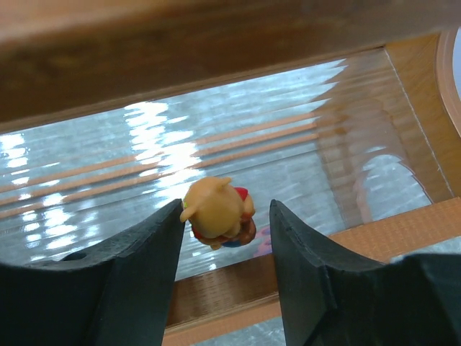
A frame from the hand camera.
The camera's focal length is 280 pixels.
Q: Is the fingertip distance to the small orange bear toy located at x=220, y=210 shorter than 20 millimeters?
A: Nope.
